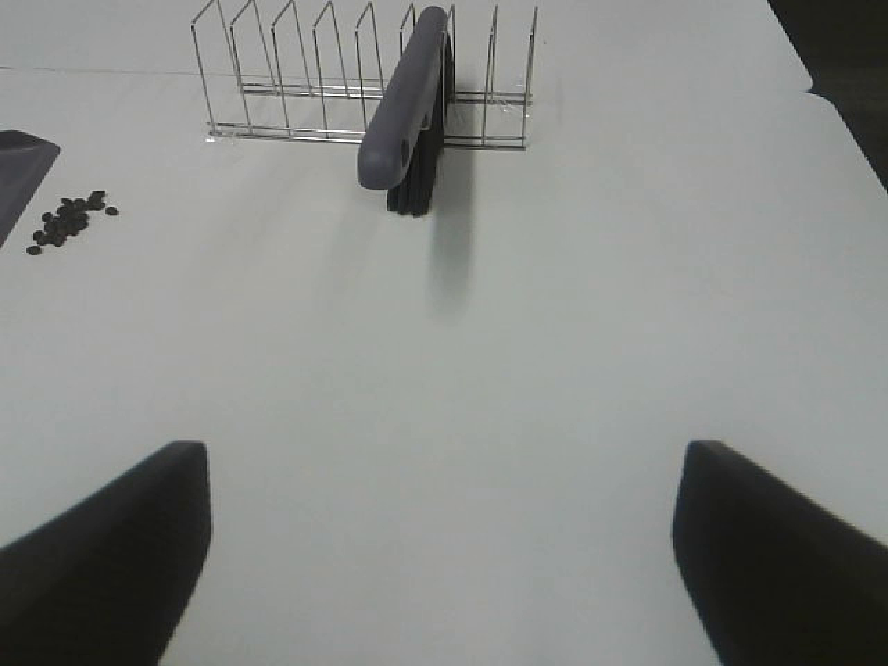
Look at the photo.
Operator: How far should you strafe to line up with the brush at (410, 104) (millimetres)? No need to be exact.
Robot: 15 mm left
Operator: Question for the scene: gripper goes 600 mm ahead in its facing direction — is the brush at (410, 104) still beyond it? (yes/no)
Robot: No
